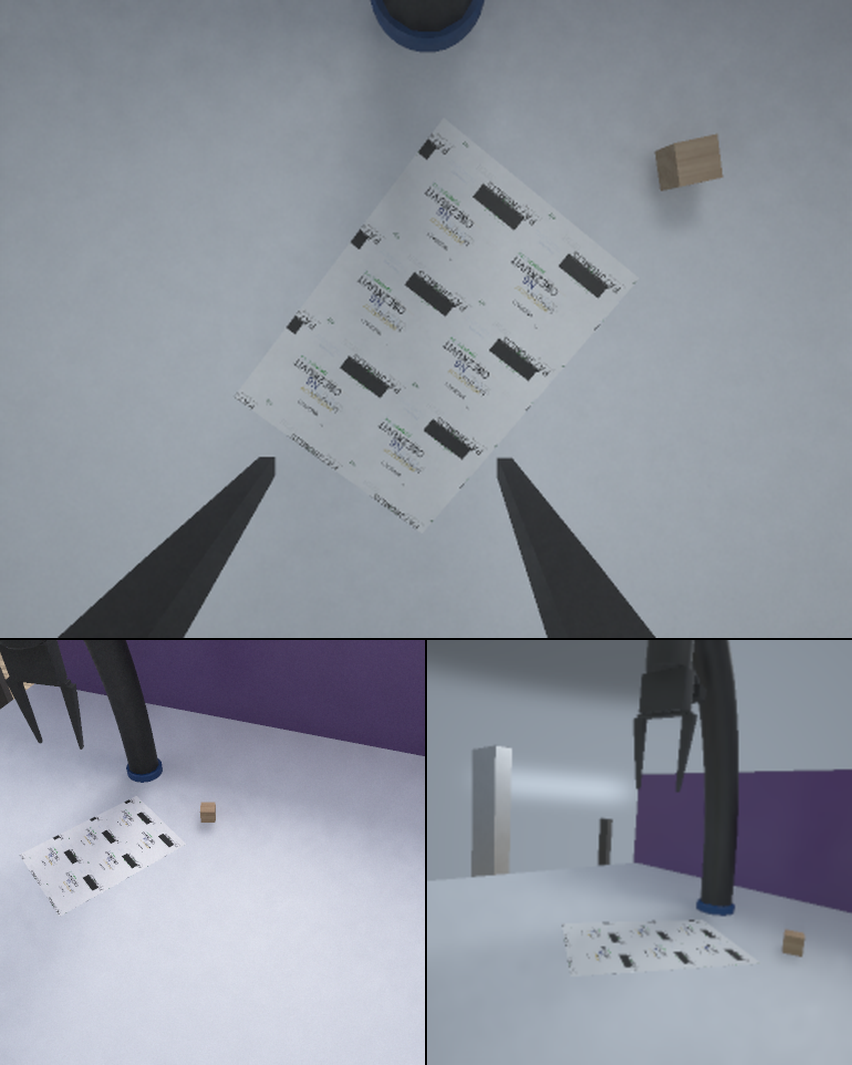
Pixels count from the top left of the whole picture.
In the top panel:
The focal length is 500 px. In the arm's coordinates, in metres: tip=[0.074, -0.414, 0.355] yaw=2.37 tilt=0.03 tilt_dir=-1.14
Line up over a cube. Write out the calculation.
Cube: at (689, 162)
Where the gripper would land: (413, 332)
Error right in the image ≈ 0.208 m
Error up in the image ≈ 0.137 m
Image right, in the arm's axes = (cos(yaw), sin(yaw)) = (cos(2.37), sin(2.37)) = (-0.717, 0.697)
Image up, in the arm's axes = (-sin(yaw), cos(yaw)) = (-0.697, -0.717)
Move = error right * image right + error up * image up = 0.208 * (-0.717, 0.697) + 0.137 * (-0.697, -0.717) = (-0.245, 0.047) m
New position = tip + move = (0.074, -0.414) + (-0.245, 0.047) = (-0.171, -0.367) m
Distance to move = sqrt((-0.245)^2 + 0.047^2) = 0.249 m
Lined up before moving (within 0.02 m)? 0.249 >= 0.02, so no
